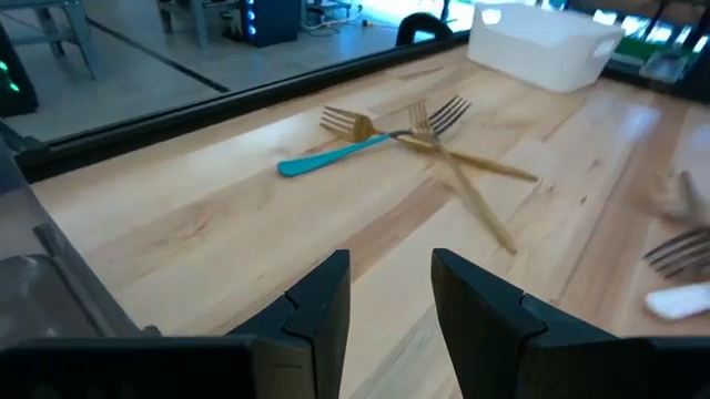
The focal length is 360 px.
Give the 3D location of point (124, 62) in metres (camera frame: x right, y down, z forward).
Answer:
(-1.649, -0.993, 2.510)

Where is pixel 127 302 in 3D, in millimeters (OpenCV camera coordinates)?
(-127, 54, 196)

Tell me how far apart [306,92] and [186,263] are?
0.879ft

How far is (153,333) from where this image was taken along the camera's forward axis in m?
0.18

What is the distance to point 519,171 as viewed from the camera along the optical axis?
334 mm

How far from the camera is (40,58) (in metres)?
2.40

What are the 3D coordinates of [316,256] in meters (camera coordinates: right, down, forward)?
(-0.027, 0.035, 0.234)

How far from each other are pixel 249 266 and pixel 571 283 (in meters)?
0.21

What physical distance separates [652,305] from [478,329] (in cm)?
22.1

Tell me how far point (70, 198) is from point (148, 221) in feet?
0.21

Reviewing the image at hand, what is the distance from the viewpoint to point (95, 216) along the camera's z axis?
242 millimetres

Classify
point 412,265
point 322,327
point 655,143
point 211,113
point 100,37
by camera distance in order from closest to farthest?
point 322,327, point 412,265, point 211,113, point 655,143, point 100,37

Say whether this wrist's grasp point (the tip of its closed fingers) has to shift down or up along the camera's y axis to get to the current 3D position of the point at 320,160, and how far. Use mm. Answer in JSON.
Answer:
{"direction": "up", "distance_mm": 57}

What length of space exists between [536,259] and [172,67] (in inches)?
112.90

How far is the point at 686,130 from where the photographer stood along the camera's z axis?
448mm

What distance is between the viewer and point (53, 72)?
7.469 ft

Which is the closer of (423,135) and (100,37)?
(423,135)

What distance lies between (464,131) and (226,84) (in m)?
2.29

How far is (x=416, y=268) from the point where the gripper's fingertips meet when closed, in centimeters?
13.0

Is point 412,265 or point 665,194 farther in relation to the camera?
point 665,194

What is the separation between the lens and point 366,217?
26.8cm

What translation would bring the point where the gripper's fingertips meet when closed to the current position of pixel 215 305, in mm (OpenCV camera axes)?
(-90, 38, 90)

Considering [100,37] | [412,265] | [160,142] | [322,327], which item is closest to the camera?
[322,327]

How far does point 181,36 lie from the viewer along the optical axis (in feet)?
9.87

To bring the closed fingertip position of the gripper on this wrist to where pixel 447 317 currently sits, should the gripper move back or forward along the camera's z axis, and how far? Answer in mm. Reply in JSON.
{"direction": "back", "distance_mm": 18}

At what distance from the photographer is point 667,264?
0.26 m
